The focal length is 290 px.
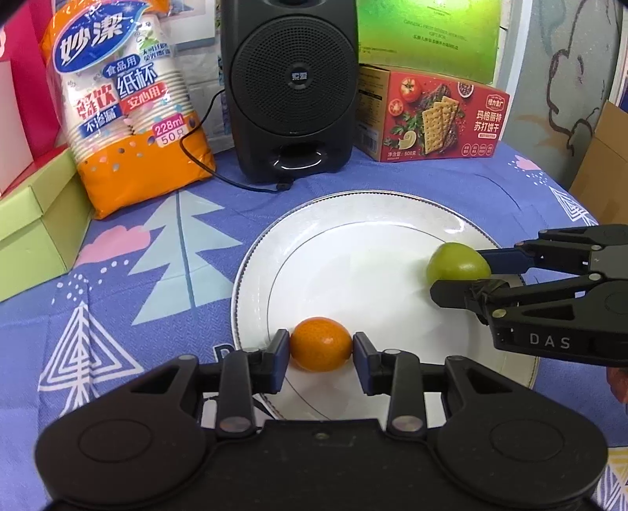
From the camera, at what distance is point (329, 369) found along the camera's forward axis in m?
0.14

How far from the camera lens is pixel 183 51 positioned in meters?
0.24

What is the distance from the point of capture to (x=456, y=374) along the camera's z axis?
81mm

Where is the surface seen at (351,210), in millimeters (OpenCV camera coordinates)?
(24, -46, 227)

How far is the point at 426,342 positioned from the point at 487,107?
33.5cm

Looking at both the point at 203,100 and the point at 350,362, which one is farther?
the point at 203,100

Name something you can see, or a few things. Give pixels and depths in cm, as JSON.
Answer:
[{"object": "white plate", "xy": [353, 212], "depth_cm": 22.7}, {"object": "desk", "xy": [431, 184], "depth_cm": 28.8}, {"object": "small orange", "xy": [320, 344], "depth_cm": 13.6}, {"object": "black speaker", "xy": [292, 86], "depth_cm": 21.5}]

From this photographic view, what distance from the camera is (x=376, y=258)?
0.22 metres

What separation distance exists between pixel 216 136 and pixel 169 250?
20.0 cm

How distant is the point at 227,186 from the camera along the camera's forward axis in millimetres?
278

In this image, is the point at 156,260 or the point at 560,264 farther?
the point at 156,260

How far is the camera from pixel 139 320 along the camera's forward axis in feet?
0.57

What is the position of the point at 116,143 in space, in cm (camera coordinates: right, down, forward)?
(-18.8, -11.5, 20.1)

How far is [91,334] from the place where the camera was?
16.0 cm

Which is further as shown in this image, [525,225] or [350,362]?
[525,225]

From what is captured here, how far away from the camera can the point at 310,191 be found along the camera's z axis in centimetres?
27.4

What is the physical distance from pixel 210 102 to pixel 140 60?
12.4 cm

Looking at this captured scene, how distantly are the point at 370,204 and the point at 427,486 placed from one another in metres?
0.21
